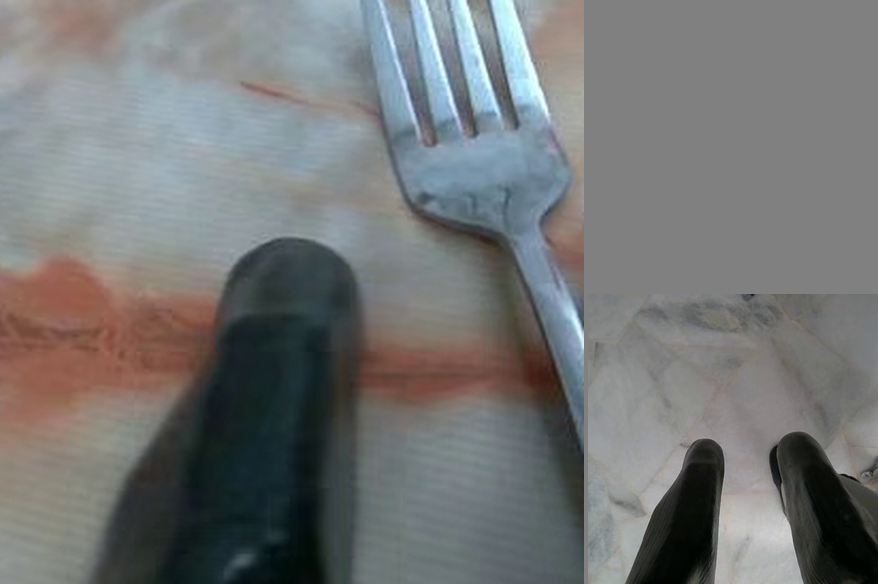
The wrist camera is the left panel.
What distance separates the spot at pixel (58, 435) from the camera (mm)? Roughly is fine. Don't use digits. Answer: one hundred seven millimetres
Which is nearer in depth, the spot at pixel (45, 446) or the spot at pixel (137, 43)? Answer: the spot at pixel (45, 446)
I need to know if the fork @ (459, 127) is closer than 200 millimetres to the camera. Answer: yes
